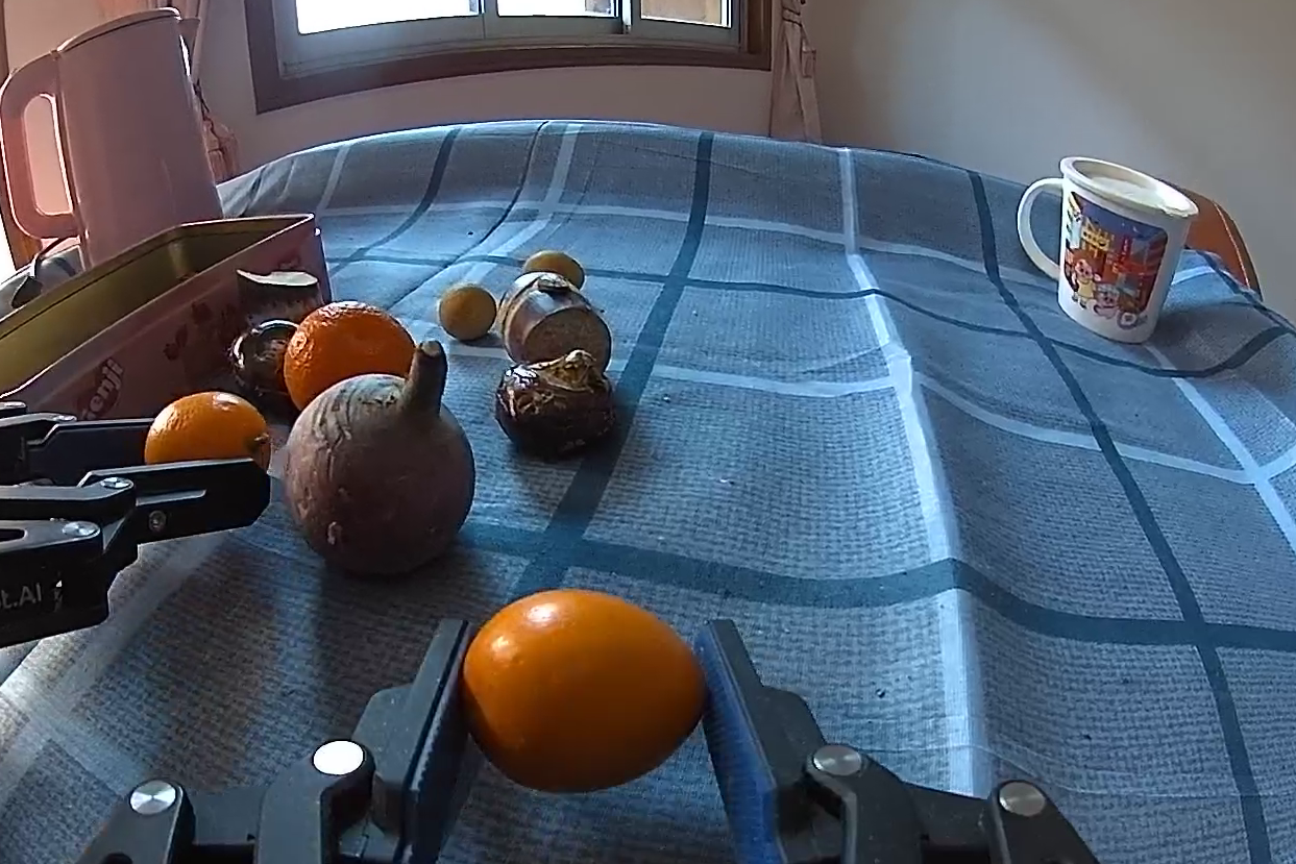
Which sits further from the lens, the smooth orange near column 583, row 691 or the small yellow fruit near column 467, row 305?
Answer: the small yellow fruit
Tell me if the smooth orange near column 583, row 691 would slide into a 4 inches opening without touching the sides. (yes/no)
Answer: yes
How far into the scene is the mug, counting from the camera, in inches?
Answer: 10.8 inches
